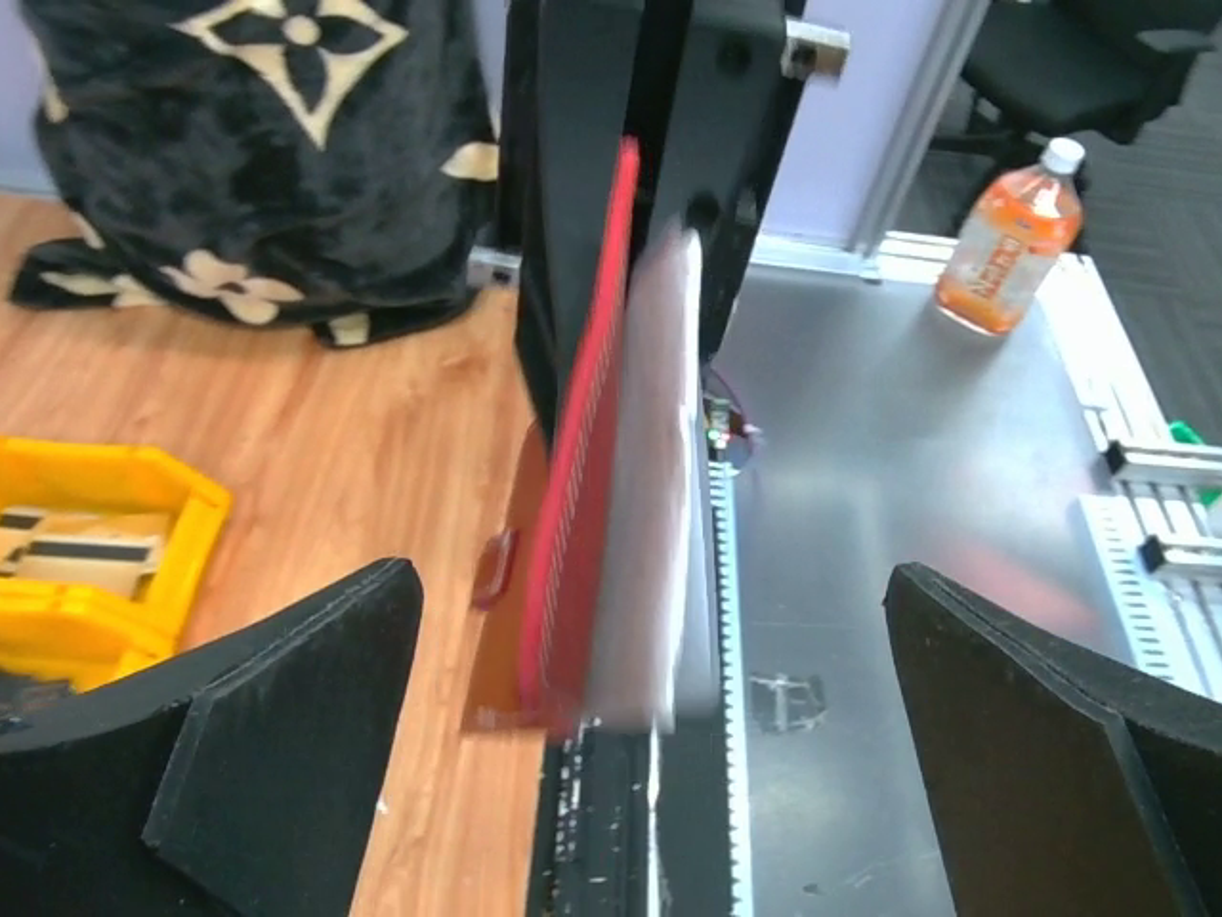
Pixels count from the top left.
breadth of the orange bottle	9.6 cm
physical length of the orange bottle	20.0 cm
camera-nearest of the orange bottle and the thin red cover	the thin red cover
